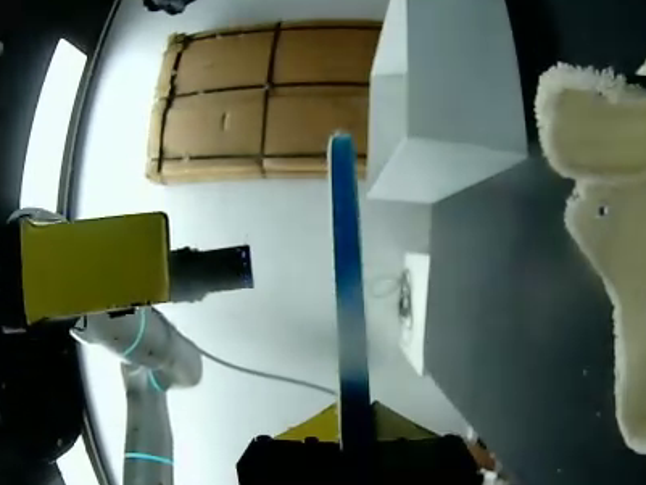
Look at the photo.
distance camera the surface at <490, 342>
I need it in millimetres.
390 millimetres

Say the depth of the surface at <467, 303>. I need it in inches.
18.8 inches

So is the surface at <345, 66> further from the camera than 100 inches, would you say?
No

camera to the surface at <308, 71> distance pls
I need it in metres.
1.429 metres

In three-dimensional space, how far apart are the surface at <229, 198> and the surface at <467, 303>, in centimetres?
129.0 centimetres

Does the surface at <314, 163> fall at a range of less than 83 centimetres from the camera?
No

